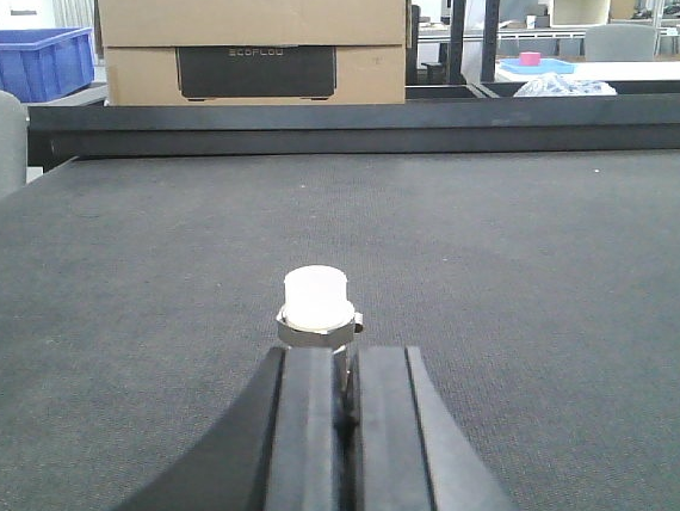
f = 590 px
1. Check whether the camera can see a blue bin. Yes or no?
yes
2. How far does the large cardboard box at (252,6) lie from the point of view of this shot? Answer in millimetres. Digits only.
839
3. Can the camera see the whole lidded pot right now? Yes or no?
no
